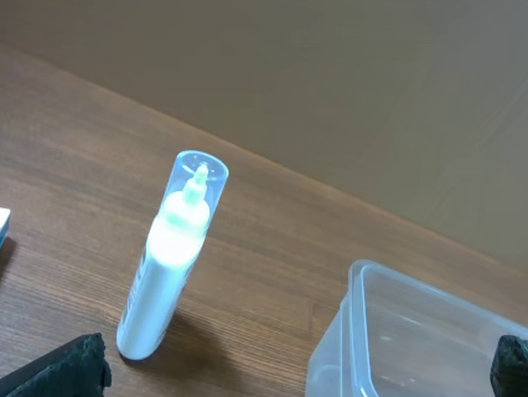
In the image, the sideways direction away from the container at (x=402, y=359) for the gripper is left.
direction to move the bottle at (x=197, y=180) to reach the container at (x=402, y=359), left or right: right
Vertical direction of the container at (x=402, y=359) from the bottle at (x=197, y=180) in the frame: down
